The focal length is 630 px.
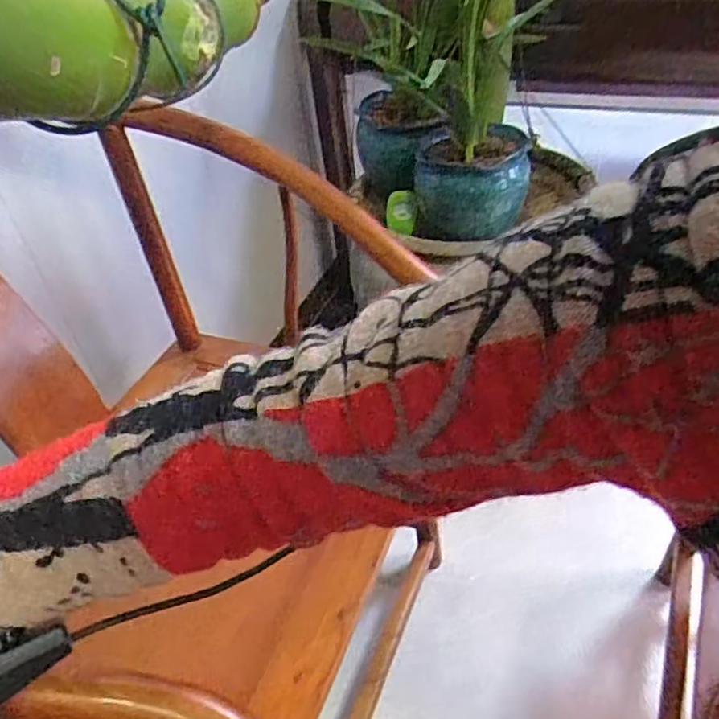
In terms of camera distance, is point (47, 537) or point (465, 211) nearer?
point (47, 537)

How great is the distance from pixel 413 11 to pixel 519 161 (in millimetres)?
255

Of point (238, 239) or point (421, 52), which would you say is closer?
point (421, 52)

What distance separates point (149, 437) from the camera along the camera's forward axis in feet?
0.955

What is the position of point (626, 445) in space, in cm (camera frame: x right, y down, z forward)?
(9.0, 2.9, 21.2)

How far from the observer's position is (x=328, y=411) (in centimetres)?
25.9

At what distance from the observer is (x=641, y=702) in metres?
0.913

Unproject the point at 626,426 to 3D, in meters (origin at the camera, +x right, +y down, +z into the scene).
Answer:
(0.088, 0.022, 0.208)

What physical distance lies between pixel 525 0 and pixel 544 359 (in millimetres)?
908

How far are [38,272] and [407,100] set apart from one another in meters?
0.661

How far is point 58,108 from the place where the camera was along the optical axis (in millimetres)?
364

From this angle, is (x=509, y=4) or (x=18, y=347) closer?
(x=18, y=347)

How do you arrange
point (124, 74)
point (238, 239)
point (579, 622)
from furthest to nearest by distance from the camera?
point (238, 239) → point (579, 622) → point (124, 74)

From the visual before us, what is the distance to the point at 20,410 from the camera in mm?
725

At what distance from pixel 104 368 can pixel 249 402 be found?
0.858 metres

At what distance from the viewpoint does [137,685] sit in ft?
1.287

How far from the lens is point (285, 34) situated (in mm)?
909

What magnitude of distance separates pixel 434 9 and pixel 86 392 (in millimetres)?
701

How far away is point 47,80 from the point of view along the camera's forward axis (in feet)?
1.102

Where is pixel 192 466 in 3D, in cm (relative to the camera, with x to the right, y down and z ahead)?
(-7.5, 4.8, 28.6)

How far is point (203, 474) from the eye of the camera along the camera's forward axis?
0.286 m

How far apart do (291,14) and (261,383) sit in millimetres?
753

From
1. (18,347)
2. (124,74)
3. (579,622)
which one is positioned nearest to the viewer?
(124,74)
